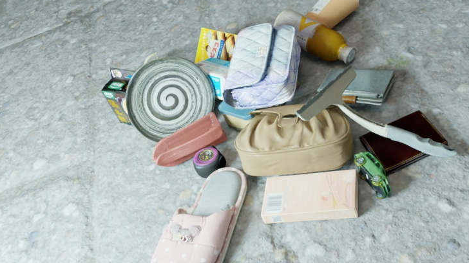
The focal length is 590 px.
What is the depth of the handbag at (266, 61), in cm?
115.9
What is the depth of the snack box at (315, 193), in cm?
98.0
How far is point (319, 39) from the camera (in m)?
1.229
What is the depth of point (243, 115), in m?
1.161
